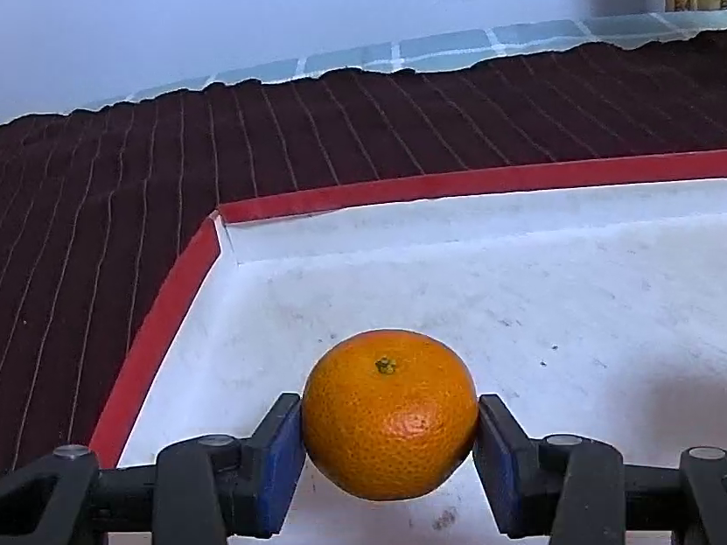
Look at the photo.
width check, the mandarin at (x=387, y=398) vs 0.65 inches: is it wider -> Yep.
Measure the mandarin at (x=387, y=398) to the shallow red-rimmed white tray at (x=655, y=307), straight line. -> 6.5 inches.
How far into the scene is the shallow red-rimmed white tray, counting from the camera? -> 10.1 inches.
